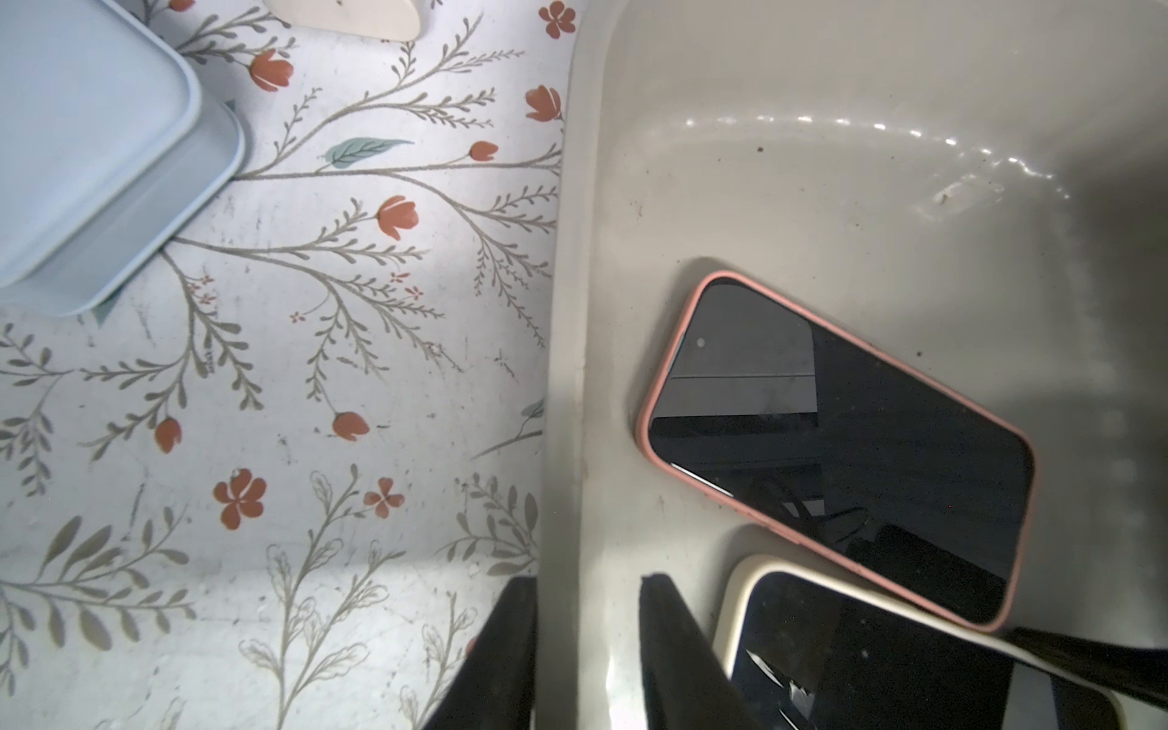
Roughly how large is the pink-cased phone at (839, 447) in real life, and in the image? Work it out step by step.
True size ≈ 14.2 cm
Edge pixels: (666, 352), (1020, 547)
Size in pixels = sqrt((1020 - 666)^2 + (547 - 352)^2) = 404 px
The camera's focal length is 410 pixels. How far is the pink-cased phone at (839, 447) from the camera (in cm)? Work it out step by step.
Distance = focal length * true size / size in pixels = 410 * 14.2 / 404 = 14.4 cm
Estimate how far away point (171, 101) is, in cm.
12.6
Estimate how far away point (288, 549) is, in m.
0.135
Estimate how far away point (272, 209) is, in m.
0.151
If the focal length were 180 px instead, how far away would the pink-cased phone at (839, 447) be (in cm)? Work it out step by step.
Distance = focal length * true size / size in pixels = 180 * 14.2 / 404 = 6.3 cm
